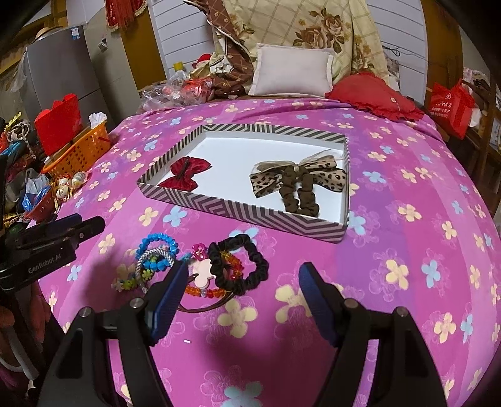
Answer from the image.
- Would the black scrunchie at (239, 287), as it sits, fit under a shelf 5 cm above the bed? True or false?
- True.
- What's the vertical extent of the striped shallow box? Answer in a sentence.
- Its top is 3.0 cm up.
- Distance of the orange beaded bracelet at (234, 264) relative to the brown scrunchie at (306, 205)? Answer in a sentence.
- It comes to 11.1 cm.
